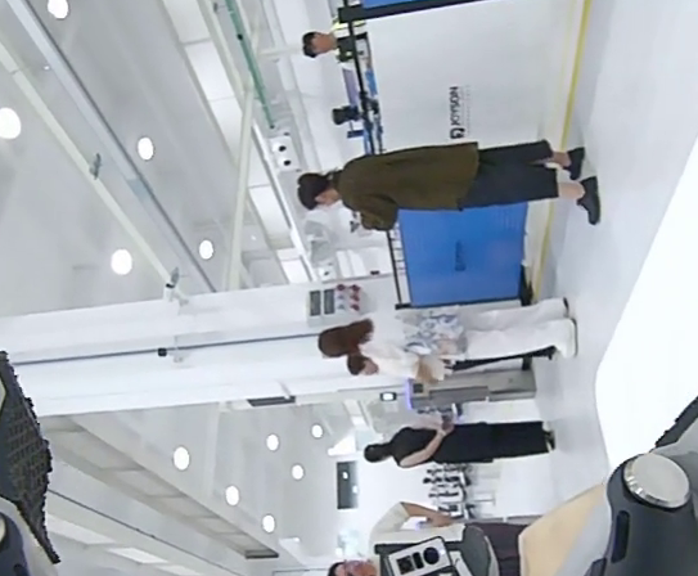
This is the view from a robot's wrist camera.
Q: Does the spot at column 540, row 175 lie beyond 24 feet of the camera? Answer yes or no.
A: No
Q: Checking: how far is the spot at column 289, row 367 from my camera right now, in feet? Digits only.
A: 13.8
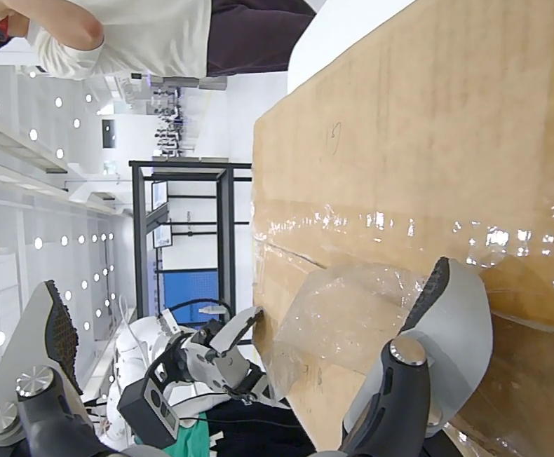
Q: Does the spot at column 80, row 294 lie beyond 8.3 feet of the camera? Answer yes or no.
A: Yes
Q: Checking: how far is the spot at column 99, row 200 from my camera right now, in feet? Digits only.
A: 19.6
